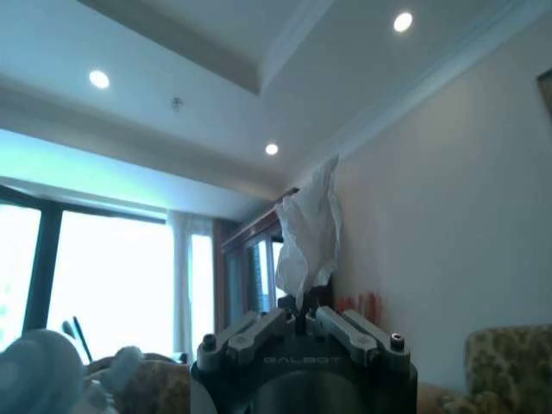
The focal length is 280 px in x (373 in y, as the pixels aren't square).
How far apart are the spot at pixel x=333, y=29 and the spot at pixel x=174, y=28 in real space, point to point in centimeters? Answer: Straight line: 106 cm.
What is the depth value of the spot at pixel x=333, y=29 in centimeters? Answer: It's about 187 cm away.
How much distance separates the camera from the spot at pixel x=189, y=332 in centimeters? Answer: Roughly 352 cm.
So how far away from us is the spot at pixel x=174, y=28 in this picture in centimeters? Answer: Roughly 185 cm from the viewpoint.
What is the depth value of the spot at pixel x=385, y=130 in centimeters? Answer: I'd estimate 247 cm.
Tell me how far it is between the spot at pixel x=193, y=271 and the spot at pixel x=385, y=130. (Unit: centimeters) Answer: Best guess: 272 cm.
